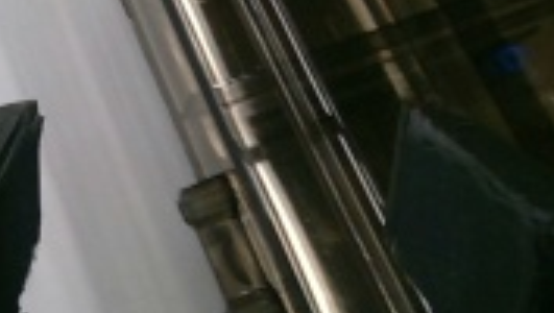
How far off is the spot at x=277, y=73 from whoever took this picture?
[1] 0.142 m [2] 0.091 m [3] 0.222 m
[1] 0.142 m
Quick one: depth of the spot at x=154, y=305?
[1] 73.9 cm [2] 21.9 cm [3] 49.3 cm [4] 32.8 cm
[2] 21.9 cm
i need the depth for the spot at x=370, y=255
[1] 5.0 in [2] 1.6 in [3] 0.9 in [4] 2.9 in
[1] 5.0 in
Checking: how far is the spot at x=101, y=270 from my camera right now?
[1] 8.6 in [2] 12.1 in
[1] 8.6 in
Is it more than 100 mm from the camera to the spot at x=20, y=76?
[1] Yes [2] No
[1] Yes
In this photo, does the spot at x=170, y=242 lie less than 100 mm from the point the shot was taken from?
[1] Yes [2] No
[2] No
